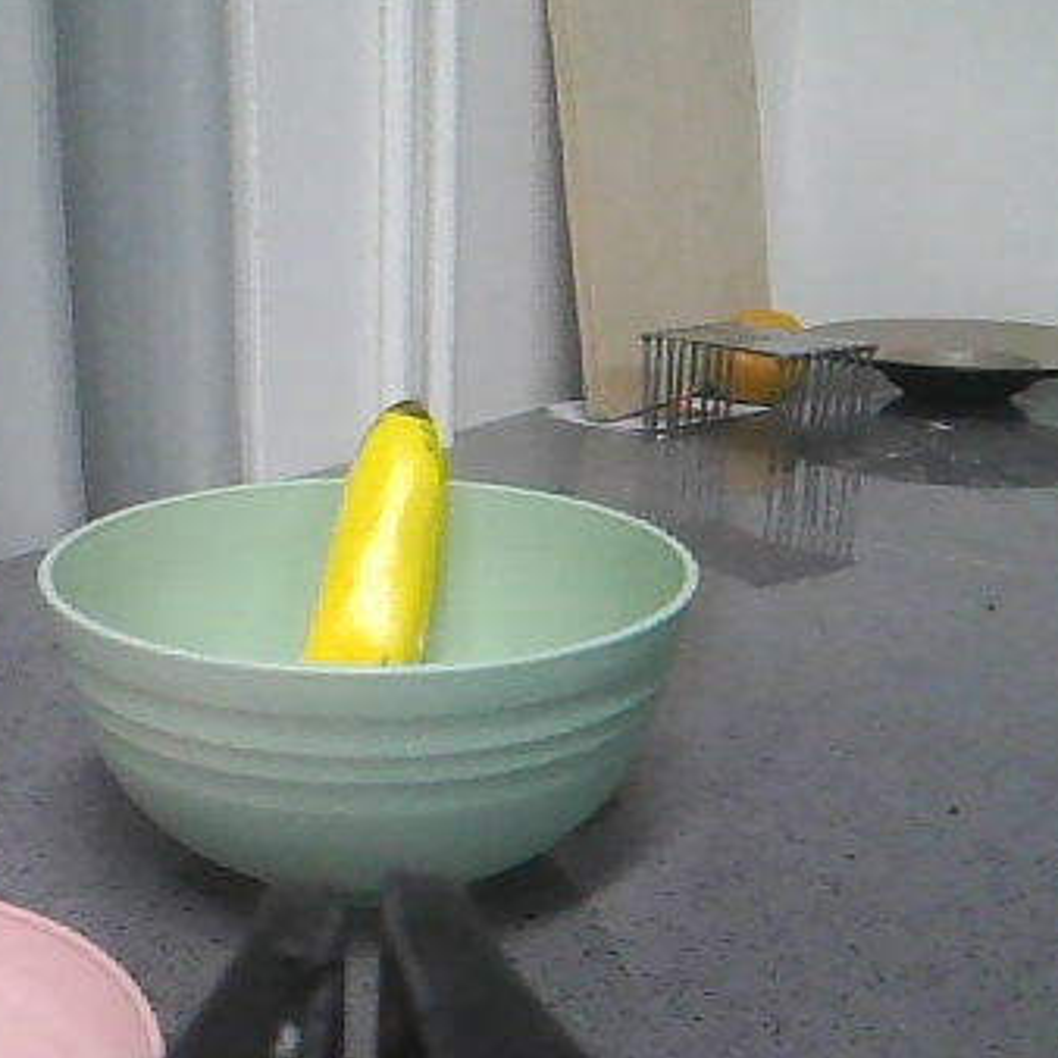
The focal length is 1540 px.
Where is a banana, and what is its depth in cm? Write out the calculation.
Position in the image: (377, 590)
Opposite edges: (335, 525), (438, 551)
Size in pixels = √((438 − 335)² + (551 − 525)²) = 106 px
Real size ≈ 3.7 cm
Distance from the camera = focal length × real size ÷ size in pixels = 1540 × 3.7 ÷ 106 = 53.8 cm
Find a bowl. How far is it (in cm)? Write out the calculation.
Position in the image: (336, 777)
Opposite edges: (71, 681), (656, 693)
Size in pixels = √((656 − 71)² + (693 − 681)²) = 585 px
Real size ≈ 16.1 cm
Distance from the camera = focal length × real size ÷ size in pixels = 1540 × 16.1 ÷ 585 = 42.4 cm
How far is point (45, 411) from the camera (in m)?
0.815
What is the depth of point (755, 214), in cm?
125.2
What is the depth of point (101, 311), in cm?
83.7
